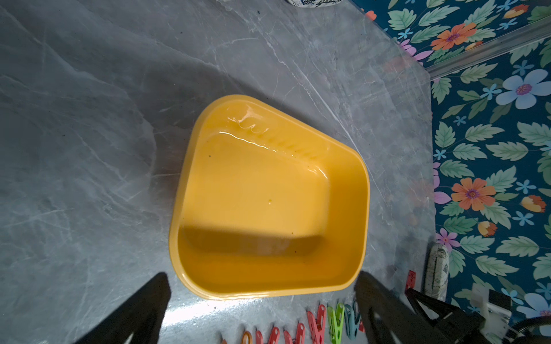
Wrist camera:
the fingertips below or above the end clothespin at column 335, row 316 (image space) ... above
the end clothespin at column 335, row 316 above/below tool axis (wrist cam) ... down by 24.5cm
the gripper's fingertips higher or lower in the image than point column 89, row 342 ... higher
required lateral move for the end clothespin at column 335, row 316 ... right
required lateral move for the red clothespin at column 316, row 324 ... right
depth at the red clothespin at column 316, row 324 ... 28.5cm
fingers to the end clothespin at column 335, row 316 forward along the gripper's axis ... 11.7cm
